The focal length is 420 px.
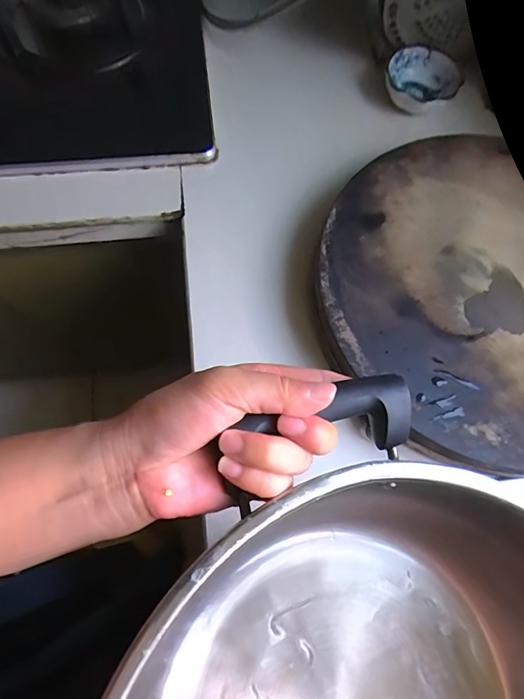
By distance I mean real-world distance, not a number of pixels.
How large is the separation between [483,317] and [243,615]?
0.355 metres

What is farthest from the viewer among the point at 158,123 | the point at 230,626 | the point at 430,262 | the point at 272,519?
the point at 158,123

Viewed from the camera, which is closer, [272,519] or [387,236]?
[272,519]

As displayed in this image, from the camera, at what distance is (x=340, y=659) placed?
0.303m

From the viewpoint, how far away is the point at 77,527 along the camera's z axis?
20.3 centimetres

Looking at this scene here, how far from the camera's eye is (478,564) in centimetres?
30.1

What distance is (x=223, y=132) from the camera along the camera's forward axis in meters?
0.534

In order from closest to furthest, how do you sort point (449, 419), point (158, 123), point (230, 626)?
point (230, 626) → point (449, 419) → point (158, 123)

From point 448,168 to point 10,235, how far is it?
0.533 m

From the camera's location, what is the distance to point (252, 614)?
29.6 centimetres

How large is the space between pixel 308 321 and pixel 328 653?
0.385 metres

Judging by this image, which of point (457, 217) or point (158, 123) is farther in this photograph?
point (158, 123)

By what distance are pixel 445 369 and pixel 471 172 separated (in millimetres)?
248

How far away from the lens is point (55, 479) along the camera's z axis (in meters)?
0.200

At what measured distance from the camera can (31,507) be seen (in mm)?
199

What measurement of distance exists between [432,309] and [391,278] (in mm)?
52

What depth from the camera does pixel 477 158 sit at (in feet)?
1.636

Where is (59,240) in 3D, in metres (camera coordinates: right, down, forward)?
(-0.261, -0.140, 0.543)

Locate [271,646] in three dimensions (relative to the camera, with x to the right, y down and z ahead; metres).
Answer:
(0.007, 0.208, 0.296)

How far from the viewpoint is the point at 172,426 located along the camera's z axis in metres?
0.191

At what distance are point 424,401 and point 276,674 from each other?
254 mm

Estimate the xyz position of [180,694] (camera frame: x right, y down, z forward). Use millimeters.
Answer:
(-52, 221, 270)

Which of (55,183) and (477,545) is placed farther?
(55,183)
